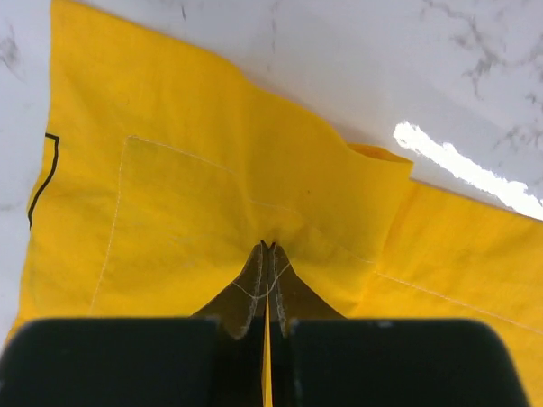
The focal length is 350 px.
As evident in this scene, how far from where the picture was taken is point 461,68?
0.12 meters

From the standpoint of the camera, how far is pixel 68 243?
16.8 cm

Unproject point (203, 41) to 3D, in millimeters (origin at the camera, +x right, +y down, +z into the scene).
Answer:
(-26, -62, 134)

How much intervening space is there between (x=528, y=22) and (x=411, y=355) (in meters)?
0.13

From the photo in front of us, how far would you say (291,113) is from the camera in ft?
0.44

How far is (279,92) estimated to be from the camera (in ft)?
0.44

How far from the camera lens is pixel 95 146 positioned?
0.15 metres

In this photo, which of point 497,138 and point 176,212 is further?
point 176,212

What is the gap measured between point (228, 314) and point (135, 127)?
102mm

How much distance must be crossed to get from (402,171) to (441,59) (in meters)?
0.04

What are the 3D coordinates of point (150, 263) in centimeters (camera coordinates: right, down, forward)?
(-5.6, 2.8, 16.4)

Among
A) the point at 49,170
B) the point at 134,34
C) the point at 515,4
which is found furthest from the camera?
the point at 49,170

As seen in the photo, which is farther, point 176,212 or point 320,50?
point 176,212

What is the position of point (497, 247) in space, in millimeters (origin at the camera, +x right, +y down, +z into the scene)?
(87, 17, 134)

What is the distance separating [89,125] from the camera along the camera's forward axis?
0.15 metres

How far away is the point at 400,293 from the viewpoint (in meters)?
0.14

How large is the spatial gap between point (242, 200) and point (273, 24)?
68mm

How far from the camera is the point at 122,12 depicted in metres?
0.14

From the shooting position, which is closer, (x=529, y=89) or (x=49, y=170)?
(x=529, y=89)

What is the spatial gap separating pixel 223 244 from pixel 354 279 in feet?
0.19

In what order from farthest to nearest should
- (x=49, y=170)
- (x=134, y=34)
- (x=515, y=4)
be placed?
1. (x=49, y=170)
2. (x=134, y=34)
3. (x=515, y=4)

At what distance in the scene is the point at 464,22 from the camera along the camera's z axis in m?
0.12

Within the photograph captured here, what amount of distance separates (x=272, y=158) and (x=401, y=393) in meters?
0.12
